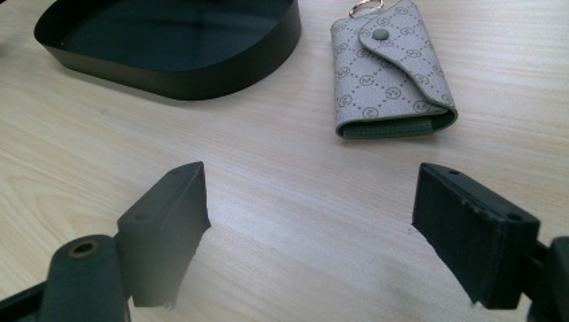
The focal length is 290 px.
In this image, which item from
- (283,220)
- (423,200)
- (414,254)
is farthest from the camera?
(283,220)

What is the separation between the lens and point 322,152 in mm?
179

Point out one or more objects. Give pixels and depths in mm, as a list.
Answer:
- grey patterned key pouch (392,70): 173 mm

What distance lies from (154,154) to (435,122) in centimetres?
18.2

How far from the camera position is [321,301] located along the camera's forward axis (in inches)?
5.26

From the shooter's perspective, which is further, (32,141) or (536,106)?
(32,141)

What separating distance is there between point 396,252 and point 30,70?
1.303 feet

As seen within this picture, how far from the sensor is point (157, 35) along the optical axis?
0.30 meters

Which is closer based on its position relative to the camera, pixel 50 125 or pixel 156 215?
pixel 156 215

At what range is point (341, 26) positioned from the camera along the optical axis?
213 millimetres

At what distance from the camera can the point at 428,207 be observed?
0.297 ft

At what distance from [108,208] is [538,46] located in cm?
30.2

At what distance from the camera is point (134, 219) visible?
0.07 m

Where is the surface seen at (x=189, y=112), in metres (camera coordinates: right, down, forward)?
(-0.072, -0.037, 0.223)

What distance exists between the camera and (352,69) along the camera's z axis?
184 mm

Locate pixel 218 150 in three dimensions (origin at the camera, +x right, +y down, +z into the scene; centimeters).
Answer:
(-4.4, -0.7, 19.6)

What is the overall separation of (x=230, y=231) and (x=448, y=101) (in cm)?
13.6

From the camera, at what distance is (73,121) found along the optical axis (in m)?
0.25
